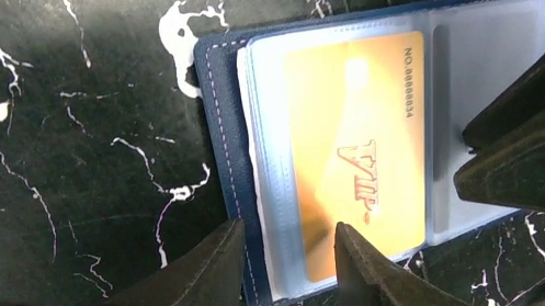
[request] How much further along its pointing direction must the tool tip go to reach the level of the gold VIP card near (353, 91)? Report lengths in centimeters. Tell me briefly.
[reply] 3.5 cm forward.
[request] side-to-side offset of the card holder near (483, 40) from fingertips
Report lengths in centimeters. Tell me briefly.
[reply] About 7.5 cm to the right, I think.
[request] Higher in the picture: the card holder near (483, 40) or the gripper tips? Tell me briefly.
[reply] In the picture, the card holder near (483, 40) appears higher than the gripper tips.
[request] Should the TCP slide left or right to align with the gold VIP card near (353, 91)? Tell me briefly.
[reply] Hmm, right.
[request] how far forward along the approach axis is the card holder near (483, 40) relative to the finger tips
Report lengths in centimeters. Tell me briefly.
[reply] About 6.6 cm.
